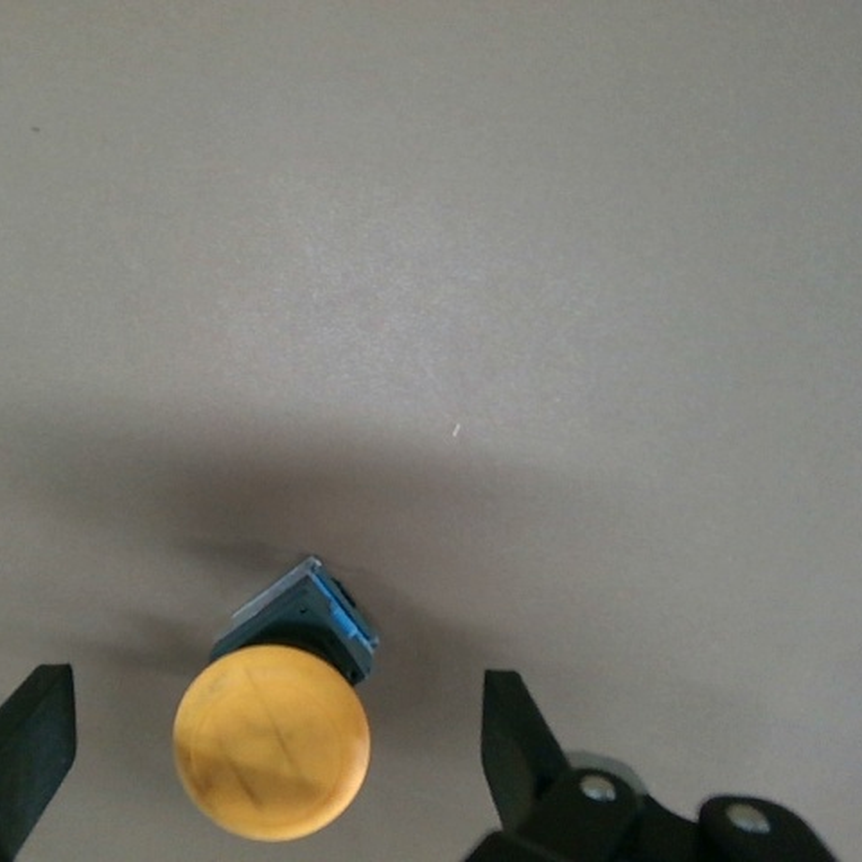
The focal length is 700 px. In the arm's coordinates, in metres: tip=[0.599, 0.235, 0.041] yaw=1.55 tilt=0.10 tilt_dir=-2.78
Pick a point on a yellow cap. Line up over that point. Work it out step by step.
Yellow cap: at (273, 735)
Going straight down, the gripper lands at: (285, 686)
Error right in the image ~ 0.001 m
Error up in the image ~ 0.003 m
Image right, in the arm's axes = (cos(yaw), sin(yaw)) = (cos(1.55), sin(1.55)) = (0.021, 1.000)
Image up, in the arm's axes = (-sin(yaw), cos(yaw)) = (-1.000, 0.021)
Move = error right * image right + error up * image up = 0.001 * (0.021, 1.000) + 0.003 * (-1.000, 0.021) = (-0.003, 0.001) m
Goal = tip + move = (0.599, 0.235) + (-0.003, 0.001) = (0.596, 0.236) m
Distance to move = sqrt((-0.003)**2 + 0.001**2) = 0.003 m
Already lined up (within 0.02 m)? 0.003 < 0.02, so yes
